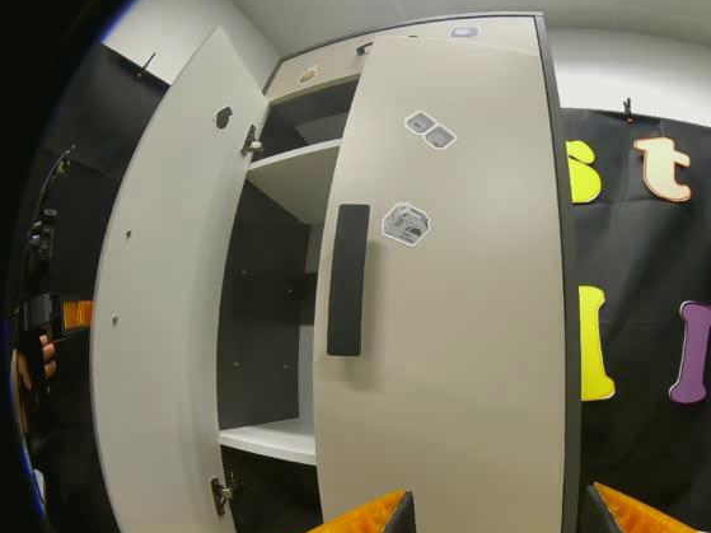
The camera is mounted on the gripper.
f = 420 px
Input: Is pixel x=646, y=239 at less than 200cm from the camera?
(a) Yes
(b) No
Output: a
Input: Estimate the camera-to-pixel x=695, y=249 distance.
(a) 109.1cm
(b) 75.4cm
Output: a
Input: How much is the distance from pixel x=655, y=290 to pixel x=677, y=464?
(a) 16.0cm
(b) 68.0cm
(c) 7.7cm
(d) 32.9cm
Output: b
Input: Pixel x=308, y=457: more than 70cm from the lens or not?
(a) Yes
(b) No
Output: b
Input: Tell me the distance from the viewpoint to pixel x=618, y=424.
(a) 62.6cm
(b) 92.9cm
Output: b
